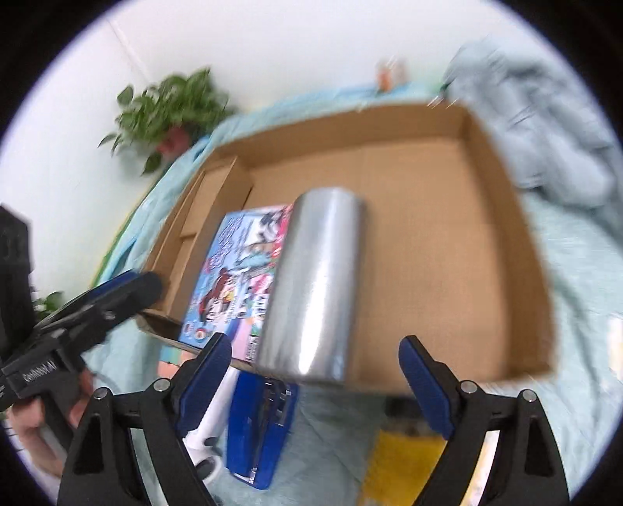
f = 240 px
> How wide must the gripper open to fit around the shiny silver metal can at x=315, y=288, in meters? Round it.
Best guess: 0.07 meters.
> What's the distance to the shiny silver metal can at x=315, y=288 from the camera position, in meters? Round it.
The camera is 0.17 meters from the shiny silver metal can at x=315, y=288.
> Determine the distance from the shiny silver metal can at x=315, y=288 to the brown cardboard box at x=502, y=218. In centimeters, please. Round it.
roughly 20 centimeters
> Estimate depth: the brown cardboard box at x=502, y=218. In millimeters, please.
It's 184 millimeters away.
